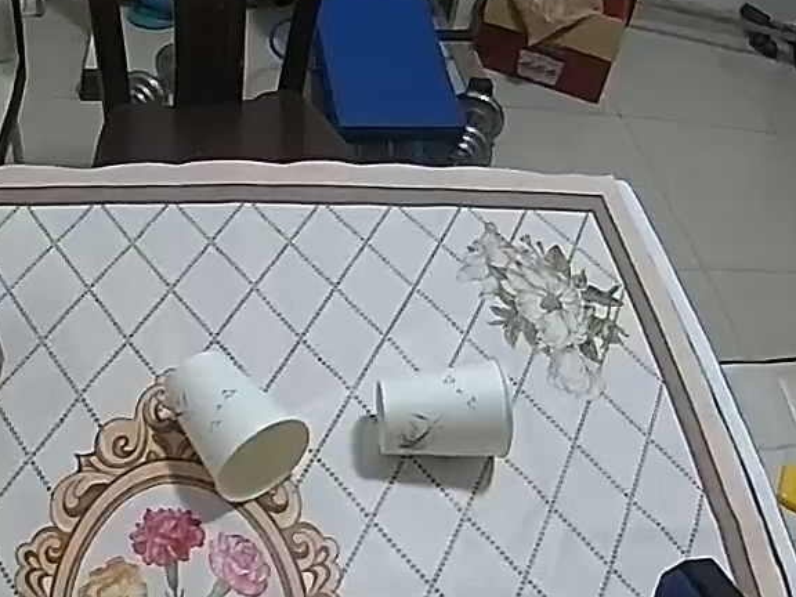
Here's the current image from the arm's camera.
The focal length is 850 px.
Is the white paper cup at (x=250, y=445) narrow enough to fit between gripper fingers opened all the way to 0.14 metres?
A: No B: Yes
B
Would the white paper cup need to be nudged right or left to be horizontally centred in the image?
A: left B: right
B
